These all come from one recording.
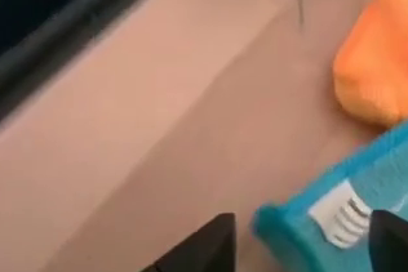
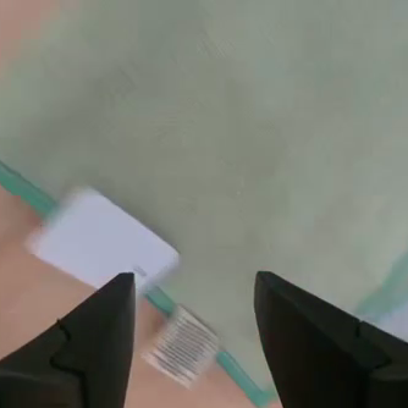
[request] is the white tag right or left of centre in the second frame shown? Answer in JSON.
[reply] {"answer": "left"}
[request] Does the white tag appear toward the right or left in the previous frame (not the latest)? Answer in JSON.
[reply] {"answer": "right"}
